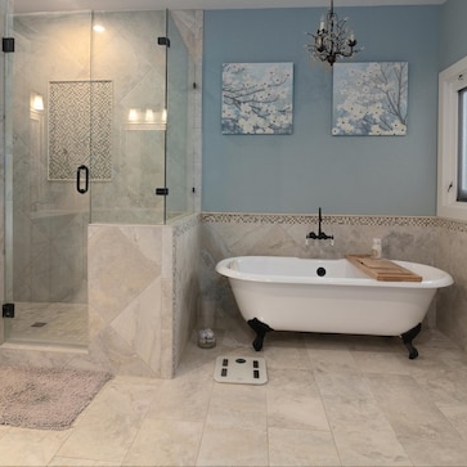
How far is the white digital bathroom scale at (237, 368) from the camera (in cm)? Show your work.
Endpoints: (214, 370), (267, 372)
Real span: about 32.5 cm
Span in the image = sqrt((267 - 214)^2 + (372 - 370)^2) = 53 px
Focal length: about 370 px
Distance from the camera = focal length * real span / span in the image = 370 * 32.5 / 53 = 226.9 cm
